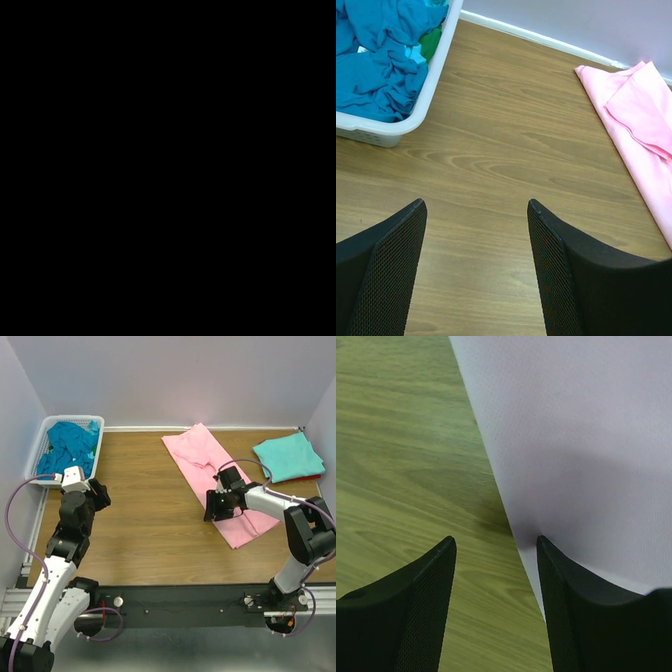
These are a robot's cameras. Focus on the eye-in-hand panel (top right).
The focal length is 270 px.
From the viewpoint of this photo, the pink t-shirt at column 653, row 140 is 20.8 in away.
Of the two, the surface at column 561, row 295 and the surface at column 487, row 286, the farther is the surface at column 487, row 286.
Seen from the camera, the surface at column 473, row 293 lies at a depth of 12.7 in.
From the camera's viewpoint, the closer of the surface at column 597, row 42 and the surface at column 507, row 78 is the surface at column 507, row 78.
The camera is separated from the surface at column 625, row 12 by 21.0 in.
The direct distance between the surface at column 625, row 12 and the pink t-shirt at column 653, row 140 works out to 9.8 in.
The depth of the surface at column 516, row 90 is 19.4 in.
